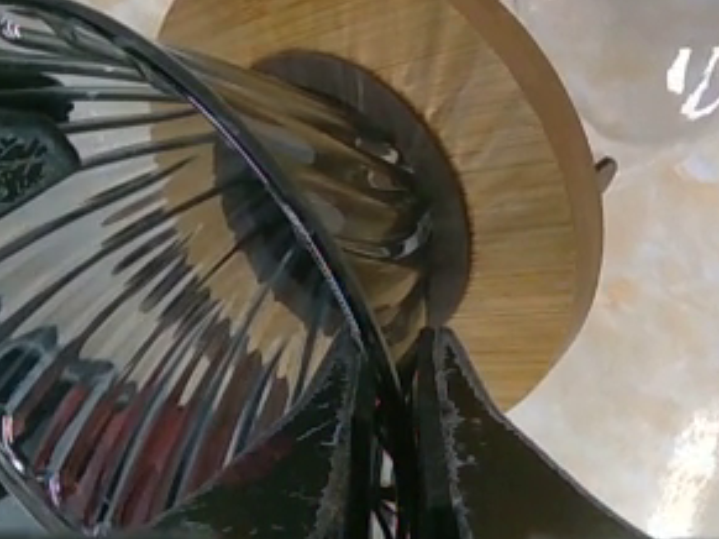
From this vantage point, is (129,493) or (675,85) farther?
(675,85)

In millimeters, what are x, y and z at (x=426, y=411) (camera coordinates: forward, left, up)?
(108, -7, -16)

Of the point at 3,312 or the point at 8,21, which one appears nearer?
the point at 8,21

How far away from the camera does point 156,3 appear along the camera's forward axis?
410 millimetres

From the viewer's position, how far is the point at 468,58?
15.3 cm

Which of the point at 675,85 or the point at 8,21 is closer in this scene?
the point at 8,21

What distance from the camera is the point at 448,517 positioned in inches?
3.11

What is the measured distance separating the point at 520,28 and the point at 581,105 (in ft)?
0.512

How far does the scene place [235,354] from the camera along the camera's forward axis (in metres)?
0.187

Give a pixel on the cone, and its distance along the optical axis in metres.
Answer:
[137,280], 0.186 metres

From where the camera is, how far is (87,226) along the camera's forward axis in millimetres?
180

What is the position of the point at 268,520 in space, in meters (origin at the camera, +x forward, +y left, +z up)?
(0.079, 0.007, -0.020)

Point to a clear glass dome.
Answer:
(641,8)

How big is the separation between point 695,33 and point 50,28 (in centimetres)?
19.4

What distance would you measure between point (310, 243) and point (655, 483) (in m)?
0.272

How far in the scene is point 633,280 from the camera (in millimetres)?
323

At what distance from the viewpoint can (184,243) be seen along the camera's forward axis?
187 millimetres

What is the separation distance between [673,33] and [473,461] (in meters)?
0.218

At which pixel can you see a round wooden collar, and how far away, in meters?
(468, 117), 0.156 meters

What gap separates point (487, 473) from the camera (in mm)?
89
